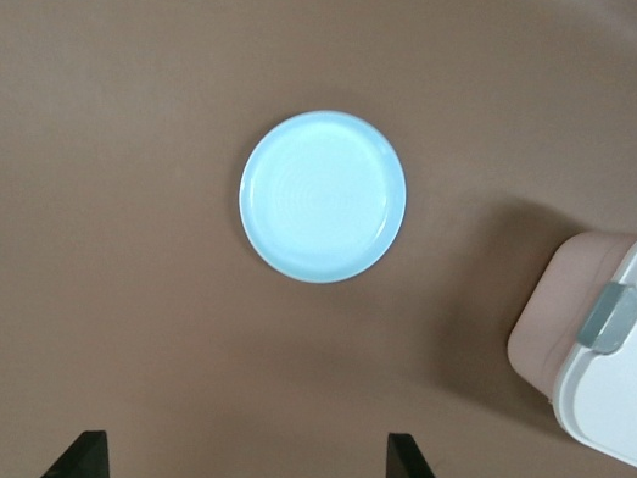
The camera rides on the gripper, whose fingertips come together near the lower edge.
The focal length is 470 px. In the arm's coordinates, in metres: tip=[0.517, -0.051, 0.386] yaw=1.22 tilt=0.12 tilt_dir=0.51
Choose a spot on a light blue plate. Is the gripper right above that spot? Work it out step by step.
Light blue plate: at (323, 184)
Spot straight below the gripper: (237, 279)
Offset right in the picture ≈ 0.099 m
Offset up in the picture ≈ 0.107 m
Picture right, in the arm's axes = (cos(yaw), sin(yaw)) = (cos(1.22), sin(1.22)) = (0.344, 0.939)
Picture up, in the arm's axes = (-sin(yaw), cos(yaw)) = (-0.939, 0.344)
Move = offset right * picture right + offset up * picture up = 0.099 * (0.344, 0.939) + 0.107 * (-0.939, 0.344) = (-0.066, 0.130) m
Target = tip + move = (0.517, -0.051) + (-0.066, 0.130) = (0.451, 0.079) m
Length of the move = sqrt((-0.066)^2 + 0.130^2) = 0.146 m
Lined up (within 0.02 m)? 0.146 >= 0.02, so no
